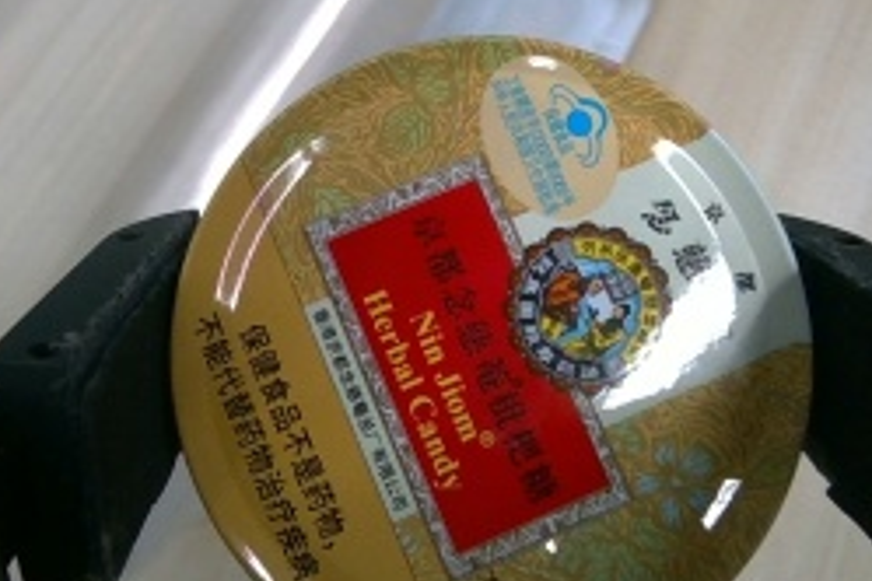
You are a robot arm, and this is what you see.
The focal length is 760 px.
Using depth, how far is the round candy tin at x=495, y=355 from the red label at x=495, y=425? Around 7 mm
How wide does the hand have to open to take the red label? Around 14 mm
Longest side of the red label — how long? Around 34 mm
